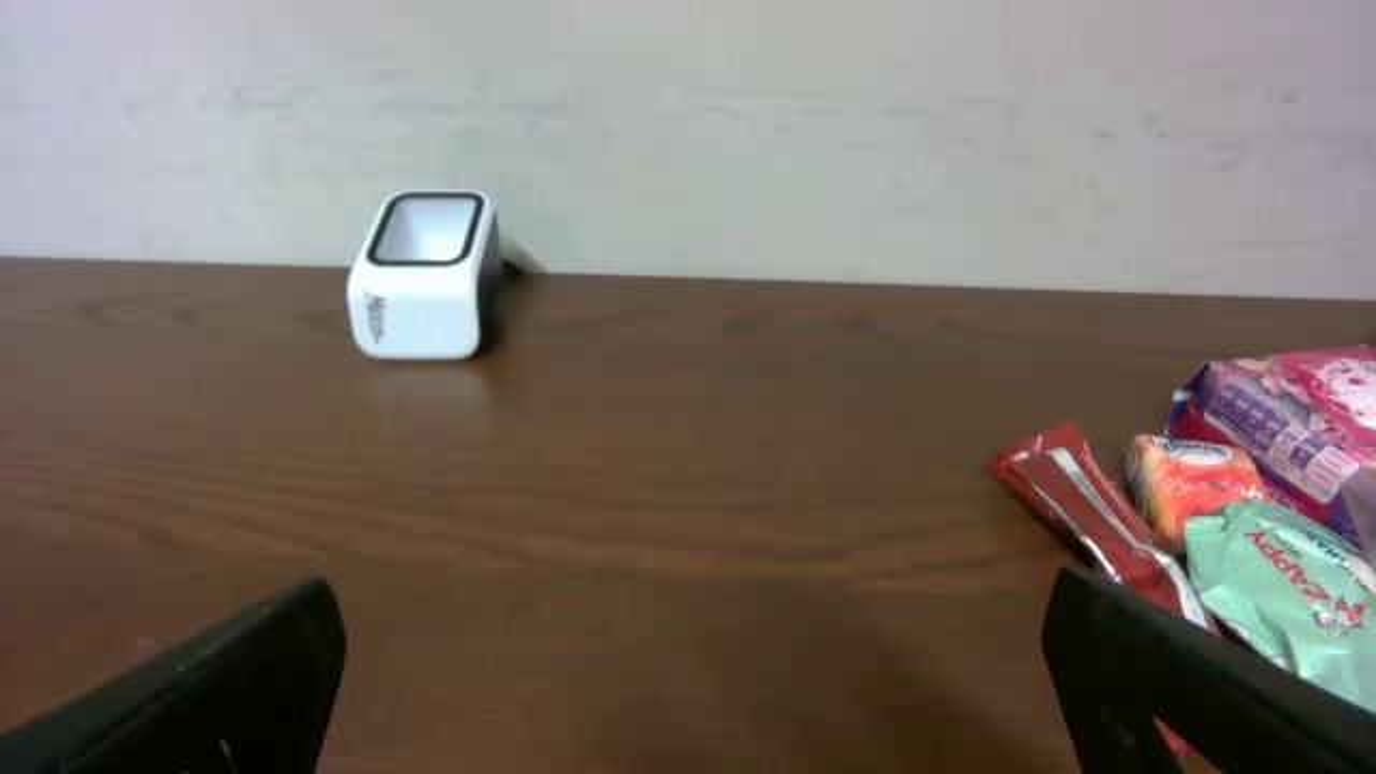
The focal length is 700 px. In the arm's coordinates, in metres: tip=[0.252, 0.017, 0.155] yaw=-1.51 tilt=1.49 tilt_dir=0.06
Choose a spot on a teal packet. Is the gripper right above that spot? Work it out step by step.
Teal packet: pixel (1282, 579)
Where the gripper would land: below the picture
Offset right in the picture ≈ 0.227 m
Offset up in the picture ≈ 0.131 m
Picture right, in the arm's axes = (cos(yaw), sin(yaw)) = (cos(-1.51), sin(-1.51)) = (0.061, -0.998)
Picture up, in the arm's axes = (-sin(yaw), cos(yaw)) = (0.998, 0.061)
Move = offset right * picture right + offset up * picture up = 0.227 * (0.061, -0.998) + 0.131 * (0.998, 0.061) = (0.145, -0.219) m
Goal = tip + move = (0.252, 0.017) + (0.145, -0.219) = (0.397, -0.202) m
Distance to move = sqrt(0.145^2 + (-0.219)^2) = 0.263 m
Lined up (within 0.02 m)? 0.263 >= 0.02, so no
